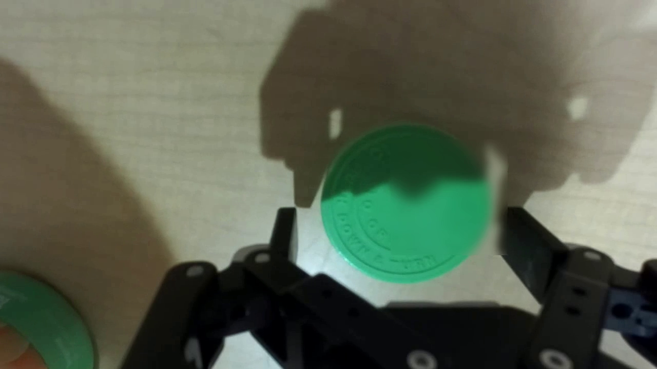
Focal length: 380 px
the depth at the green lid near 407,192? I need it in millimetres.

About 157 millimetres

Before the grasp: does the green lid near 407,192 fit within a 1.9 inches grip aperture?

No

